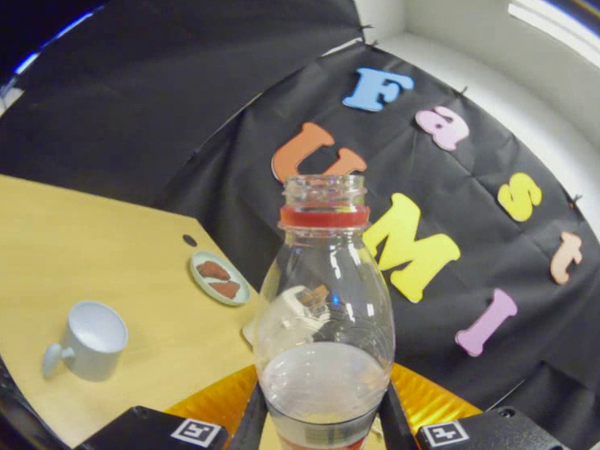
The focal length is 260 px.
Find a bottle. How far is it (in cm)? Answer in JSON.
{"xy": [324, 322], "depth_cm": 8.8}
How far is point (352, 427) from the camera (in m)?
0.096
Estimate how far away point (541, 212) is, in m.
0.845
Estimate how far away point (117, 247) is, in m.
0.495
